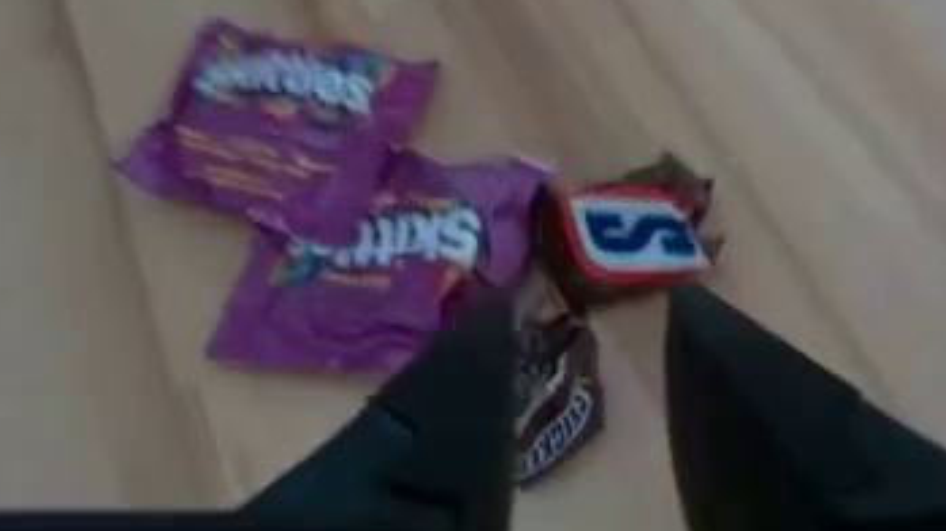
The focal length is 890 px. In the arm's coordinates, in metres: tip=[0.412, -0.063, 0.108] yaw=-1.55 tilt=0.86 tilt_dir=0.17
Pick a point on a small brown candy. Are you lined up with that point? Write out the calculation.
Small brown candy: pixel (551, 396)
Going straight down, the gripper lands at: (612, 477)
Gap right in the picture ≈ -0.012 m
Gap up in the picture ≈ 0.014 m
Picture right, in the arm's axes = (cos(yaw), sin(yaw)) = (cos(-1.55), sin(-1.55)) = (0.021, -1.000)
Picture up, in the arm's axes = (-sin(yaw), cos(yaw)) = (1.000, 0.021)
Move = gap right · picture right + gap up · picture up = -0.012 · (0.021, -1.000) + 0.014 · (1.000, 0.021) = (0.014, 0.012) m
New position = tip + move = (0.412, -0.063) + (0.014, 0.012) = (0.426, -0.051) m
Distance to move = √(0.014² + 0.012²) = 0.018 m
Lined up (within 0.02 m)? 0.018 < 0.02, so yes
